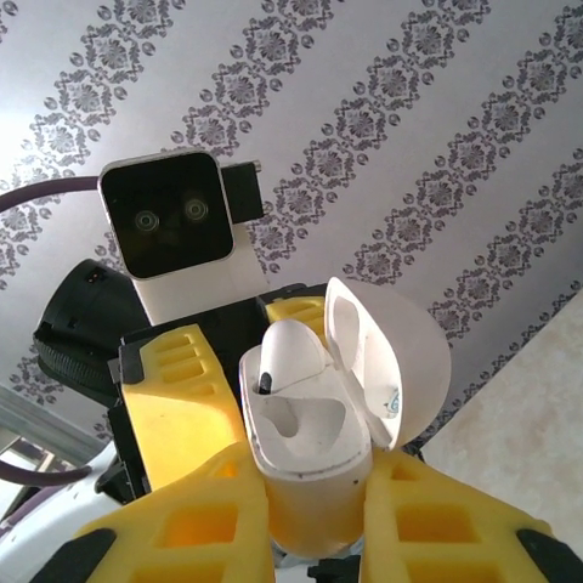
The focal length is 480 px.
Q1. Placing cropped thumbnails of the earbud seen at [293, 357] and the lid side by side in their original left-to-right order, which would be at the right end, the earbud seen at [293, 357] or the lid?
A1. the lid

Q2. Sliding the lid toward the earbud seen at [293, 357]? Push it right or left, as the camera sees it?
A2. left

